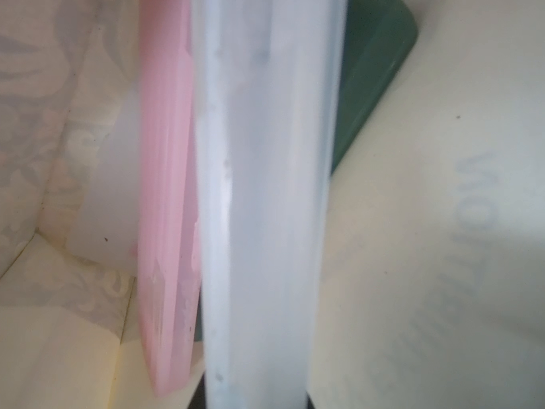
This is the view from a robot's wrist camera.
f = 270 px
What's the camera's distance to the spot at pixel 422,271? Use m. Maybe 0.114 m.
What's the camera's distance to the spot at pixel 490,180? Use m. Maybe 0.106 m.
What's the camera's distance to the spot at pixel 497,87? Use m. Maybe 0.110 m.
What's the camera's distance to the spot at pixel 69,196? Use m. Maybe 0.195 m.
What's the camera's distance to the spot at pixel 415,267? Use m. Maybe 0.116 m.
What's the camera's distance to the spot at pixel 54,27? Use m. Maybe 0.137 m.
